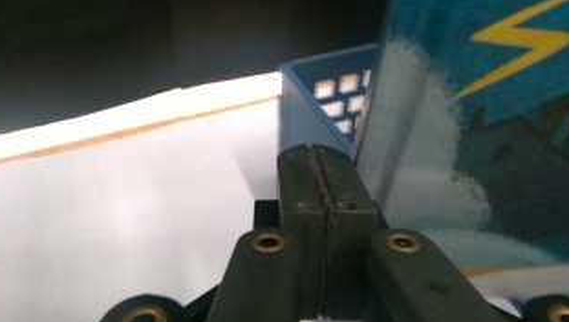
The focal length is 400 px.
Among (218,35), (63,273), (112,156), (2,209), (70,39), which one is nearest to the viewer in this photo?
(63,273)

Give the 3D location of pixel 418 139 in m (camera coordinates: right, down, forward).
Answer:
(0.026, -0.004, 0.078)

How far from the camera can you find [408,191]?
0.281 ft

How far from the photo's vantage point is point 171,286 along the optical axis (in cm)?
22.4

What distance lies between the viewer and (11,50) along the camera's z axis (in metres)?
0.833

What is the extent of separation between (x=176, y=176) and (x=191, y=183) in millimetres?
14

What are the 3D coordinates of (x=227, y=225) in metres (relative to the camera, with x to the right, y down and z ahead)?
(-0.036, 0.042, 0.255)

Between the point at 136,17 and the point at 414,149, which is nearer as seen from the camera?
the point at 414,149

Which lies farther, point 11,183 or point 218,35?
point 218,35

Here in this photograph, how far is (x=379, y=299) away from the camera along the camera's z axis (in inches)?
2.91

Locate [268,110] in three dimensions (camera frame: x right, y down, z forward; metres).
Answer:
(-0.014, -0.043, 0.342)

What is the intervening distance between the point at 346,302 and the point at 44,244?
22.8 centimetres

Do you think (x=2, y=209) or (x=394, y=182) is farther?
(x=2, y=209)

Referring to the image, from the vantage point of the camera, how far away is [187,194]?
273 mm

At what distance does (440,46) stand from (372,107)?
0.064 ft

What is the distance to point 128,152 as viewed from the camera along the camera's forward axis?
303 millimetres

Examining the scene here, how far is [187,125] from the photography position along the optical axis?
0.328 metres

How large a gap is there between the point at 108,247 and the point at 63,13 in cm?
78.3

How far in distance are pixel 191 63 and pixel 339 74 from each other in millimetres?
835

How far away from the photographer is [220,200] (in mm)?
270

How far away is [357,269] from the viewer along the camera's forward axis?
0.263ft

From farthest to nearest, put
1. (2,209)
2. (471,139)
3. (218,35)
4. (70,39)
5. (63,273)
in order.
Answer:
1. (218,35)
2. (70,39)
3. (2,209)
4. (63,273)
5. (471,139)

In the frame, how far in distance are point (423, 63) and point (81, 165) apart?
0.280m
